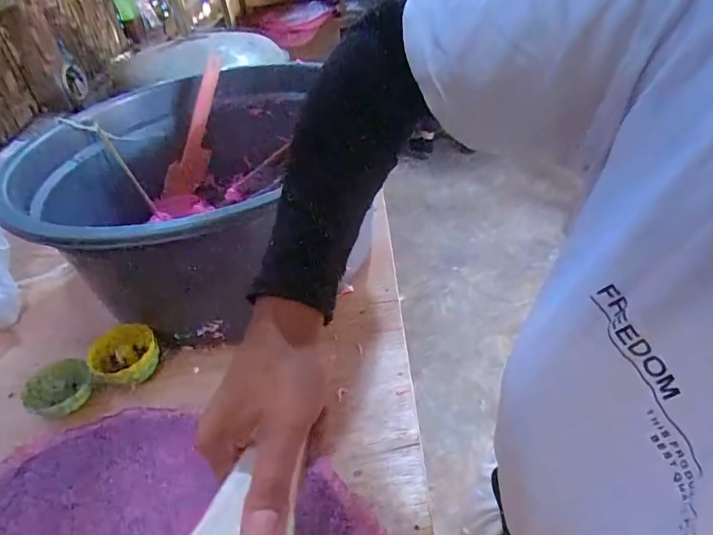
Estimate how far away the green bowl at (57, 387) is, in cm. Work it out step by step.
Opposite edges: (21, 389), (92, 389)
Real size: about 6.7 cm
Size in pixels = 92 - 21 = 71 px
Focal length: about 480 px
Depth = focal length * real size / size in pixels = 480 * 6.7 / 71 = 45.3 cm
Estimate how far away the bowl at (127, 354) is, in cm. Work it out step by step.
Opposite edges: (86, 355), (160, 355)
Real size: about 7.3 cm
Size in pixels = 160 - 86 = 74 px
Depth = focal length * real size / size in pixels = 480 * 7.3 / 74 = 47.4 cm
